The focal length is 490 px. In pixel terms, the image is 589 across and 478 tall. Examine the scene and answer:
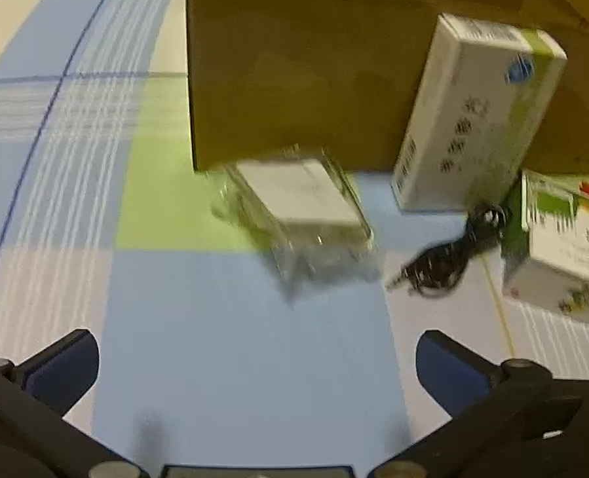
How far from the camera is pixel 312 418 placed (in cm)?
21.4

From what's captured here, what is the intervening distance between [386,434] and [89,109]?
11.39 inches

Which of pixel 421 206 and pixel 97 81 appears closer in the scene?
pixel 421 206

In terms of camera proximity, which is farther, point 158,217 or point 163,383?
point 158,217

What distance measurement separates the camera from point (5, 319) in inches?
8.63

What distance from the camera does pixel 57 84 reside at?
0.339 metres

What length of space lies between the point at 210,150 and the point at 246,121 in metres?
0.031

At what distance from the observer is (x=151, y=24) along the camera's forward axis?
40.1 cm

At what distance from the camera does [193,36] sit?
8.65 inches

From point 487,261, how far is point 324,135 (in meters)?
0.124

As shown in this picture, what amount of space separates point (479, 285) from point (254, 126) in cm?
15.8

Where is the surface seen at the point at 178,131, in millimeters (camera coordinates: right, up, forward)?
(-78, 72, 319)

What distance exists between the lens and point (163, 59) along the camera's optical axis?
0.369 metres

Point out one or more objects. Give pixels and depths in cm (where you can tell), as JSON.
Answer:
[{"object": "brown cardboard box", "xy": [303, 73], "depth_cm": 24.5}, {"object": "clear plastic packet", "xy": [303, 206]}, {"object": "tall white-green carton", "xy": [473, 119], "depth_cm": 24.5}, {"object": "black cable", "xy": [446, 256]}]

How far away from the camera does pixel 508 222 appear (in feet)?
0.935

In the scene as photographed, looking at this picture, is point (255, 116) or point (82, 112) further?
point (82, 112)

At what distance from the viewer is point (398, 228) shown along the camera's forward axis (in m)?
0.288

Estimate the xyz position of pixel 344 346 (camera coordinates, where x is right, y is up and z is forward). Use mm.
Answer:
(25, -53, 238)
